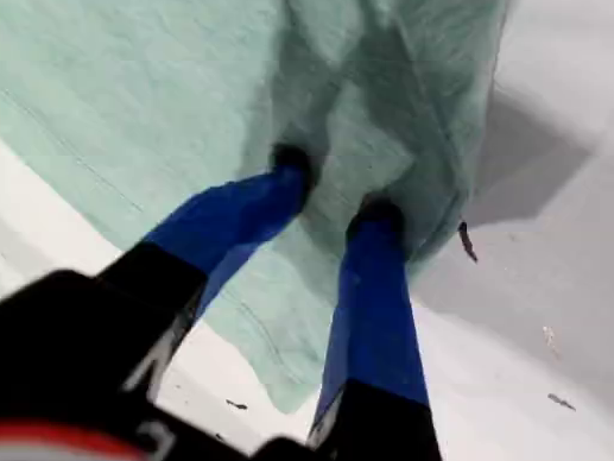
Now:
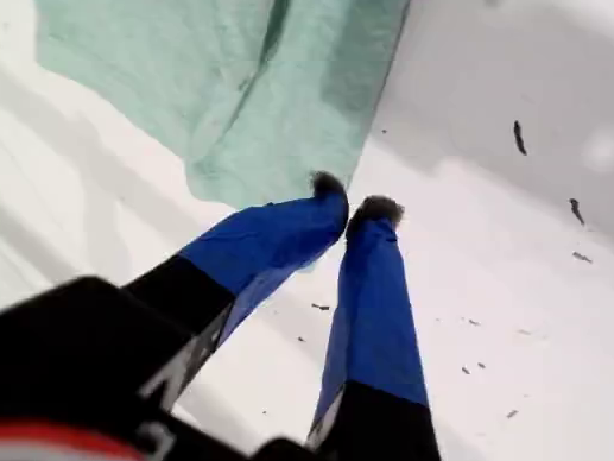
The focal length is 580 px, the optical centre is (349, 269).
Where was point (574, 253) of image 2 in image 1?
[550, 395]
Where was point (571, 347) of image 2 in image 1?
out of view
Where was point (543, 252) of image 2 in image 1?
[509, 387]
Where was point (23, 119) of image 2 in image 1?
out of view
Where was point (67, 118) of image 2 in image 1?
out of view
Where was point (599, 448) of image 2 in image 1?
out of view
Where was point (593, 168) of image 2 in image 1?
[574, 294]
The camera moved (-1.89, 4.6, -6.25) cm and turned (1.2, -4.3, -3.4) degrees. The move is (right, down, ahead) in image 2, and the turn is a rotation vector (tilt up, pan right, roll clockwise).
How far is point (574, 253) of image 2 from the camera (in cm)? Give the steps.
Same point in image 1: (550, 395)
Lens distortion: small
Corrected for the turn = (550, 395) rotated by (-1.2, 4.3, 3.4) degrees = (593, 425)
Disparity in y = 425 − 253 = 172 px
Pixels from centre = 425 − 269 = 156 px
Depth = (focal length × move down − pixels from centre × move ahead) ÷ disparity = (580 × 4.6 − 156 × (-6.25)) ÷ 172 = (2668 − (-975)) ÷ 172 = 3643 ÷ 172 = 21.2 cm
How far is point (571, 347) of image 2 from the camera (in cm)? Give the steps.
Same point in image 1: out of view, so can't triangulate
Depth by eye ≈ 23.2 cm
